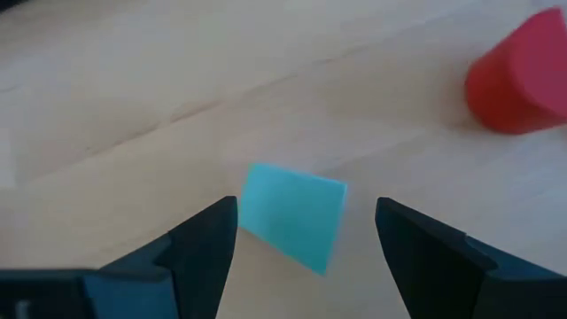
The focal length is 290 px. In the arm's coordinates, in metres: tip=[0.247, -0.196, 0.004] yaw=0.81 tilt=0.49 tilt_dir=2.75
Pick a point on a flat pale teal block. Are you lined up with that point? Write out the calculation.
Flat pale teal block: pixel (292, 217)
Going straight down, the gripper lands at: (309, 205)
Gap right in the image ≈ -0.006 m
Gap up in the image ≈ -0.004 m
Image right, in the arm's axes = (cos(yaw), sin(yaw)) = (cos(0.81), sin(0.81)) = (0.689, 0.724)
Image up, in the arm's axes = (-sin(yaw), cos(yaw)) = (-0.724, 0.689)
Move = gap right * image right + gap up * image up = -0.006 * (0.689, 0.724) + (-0.004) * (-0.724, 0.689) = (-0.001, -0.007) m
Goal = tip + move = (0.247, -0.196) + (-0.001, -0.007) = (0.246, -0.203) m
Length of the move = sqrt((-0.001)^2 + (-0.007)^2) = 0.007 m
Lined up (within 0.02 m)? 0.007 < 0.02, so yes
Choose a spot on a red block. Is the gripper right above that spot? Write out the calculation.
Red block: pixel (519, 84)
Going straight down, the gripper lands at: (309, 205)
Gap right in the image ≈ 0.069 m
Gap up in the image ≈ 0.041 m
Image right, in the arm's axes = (cos(yaw), sin(yaw)) = (cos(0.81), sin(0.81)) = (0.689, 0.724)
Image up, in the arm's axes = (-sin(yaw), cos(yaw)) = (-0.724, 0.689)
Move = gap right * image right + gap up * image up = 0.069 * (0.689, 0.724) + 0.041 * (-0.724, 0.689) = (0.018, 0.078) m
Goal = tip + move = (0.247, -0.196) + (0.018, 0.078) = (0.265, -0.118) m
Length of the move = sqrt(0.018^2 + 0.078^2) = 0.080 m
Lined up (within 0.02 m)? 0.080 >= 0.02, so no
